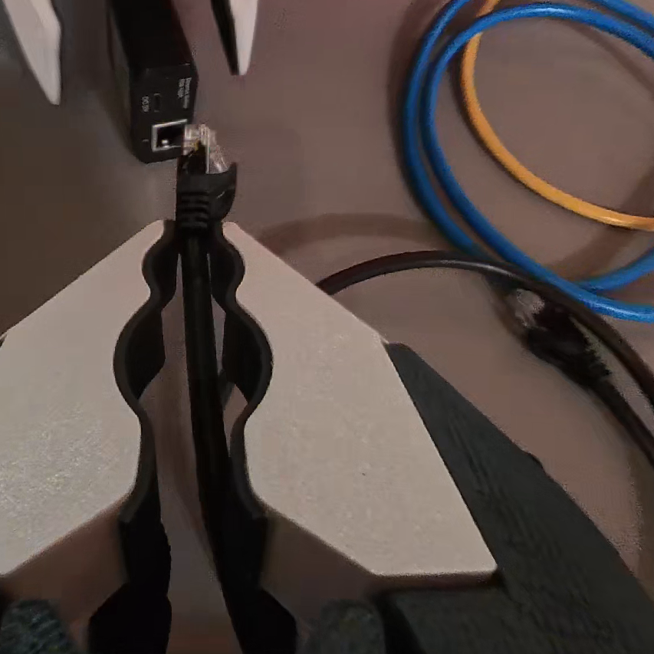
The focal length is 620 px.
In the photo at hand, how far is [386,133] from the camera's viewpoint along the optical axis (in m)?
0.263

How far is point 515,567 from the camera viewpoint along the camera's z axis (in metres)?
0.072

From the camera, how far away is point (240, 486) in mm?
75

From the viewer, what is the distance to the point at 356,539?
0.071 m

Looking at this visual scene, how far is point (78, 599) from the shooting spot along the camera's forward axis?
6.8 cm

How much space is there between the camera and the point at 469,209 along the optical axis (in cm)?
24.5

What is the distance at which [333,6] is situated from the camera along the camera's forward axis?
279mm

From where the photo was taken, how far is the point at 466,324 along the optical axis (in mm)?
242
